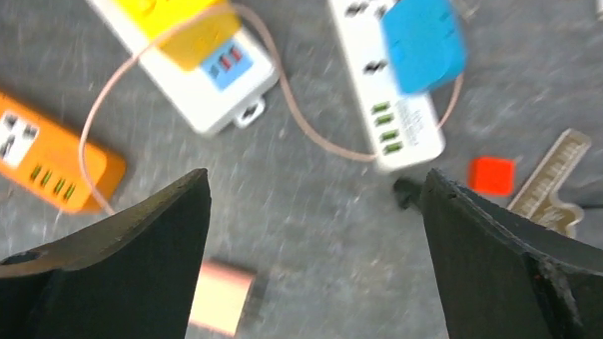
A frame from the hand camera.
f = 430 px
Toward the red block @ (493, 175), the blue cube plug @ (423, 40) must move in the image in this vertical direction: down.
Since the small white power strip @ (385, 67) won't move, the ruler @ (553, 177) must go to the left in the image to meet it.
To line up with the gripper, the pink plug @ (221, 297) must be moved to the right in this image.
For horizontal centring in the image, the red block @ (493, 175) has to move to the left.
